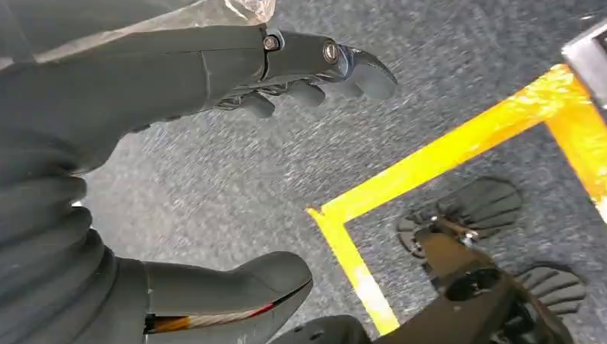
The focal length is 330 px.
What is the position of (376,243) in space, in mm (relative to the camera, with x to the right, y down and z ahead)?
(169, 167, 751)

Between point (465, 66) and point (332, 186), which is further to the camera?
point (332, 186)

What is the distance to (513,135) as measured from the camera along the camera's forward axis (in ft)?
1.82

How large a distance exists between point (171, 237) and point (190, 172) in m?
0.30

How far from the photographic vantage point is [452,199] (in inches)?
24.60

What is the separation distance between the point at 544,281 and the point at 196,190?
0.94 metres

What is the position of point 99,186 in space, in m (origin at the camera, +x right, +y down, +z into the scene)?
(-0.870, 0.064, 1.412)

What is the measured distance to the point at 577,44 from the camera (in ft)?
1.59

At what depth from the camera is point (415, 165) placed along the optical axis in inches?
26.00

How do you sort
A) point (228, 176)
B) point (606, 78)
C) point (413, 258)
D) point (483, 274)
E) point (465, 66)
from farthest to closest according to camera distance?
point (228, 176)
point (413, 258)
point (465, 66)
point (606, 78)
point (483, 274)

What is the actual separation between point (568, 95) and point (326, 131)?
0.45m

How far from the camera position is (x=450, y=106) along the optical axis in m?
0.60

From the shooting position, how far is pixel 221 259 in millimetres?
1079

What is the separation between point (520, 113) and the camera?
544mm

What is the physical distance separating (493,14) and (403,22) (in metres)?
0.15

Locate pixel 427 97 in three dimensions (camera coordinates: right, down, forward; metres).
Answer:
(0.237, -0.142, 0.621)

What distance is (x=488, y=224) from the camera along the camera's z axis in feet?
1.93

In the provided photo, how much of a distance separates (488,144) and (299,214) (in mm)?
469

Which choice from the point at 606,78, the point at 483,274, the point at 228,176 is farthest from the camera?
the point at 228,176

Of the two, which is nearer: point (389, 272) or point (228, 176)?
point (389, 272)

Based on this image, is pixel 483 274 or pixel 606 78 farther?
pixel 606 78

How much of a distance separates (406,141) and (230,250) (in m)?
0.66

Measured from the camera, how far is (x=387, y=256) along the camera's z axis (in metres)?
0.74
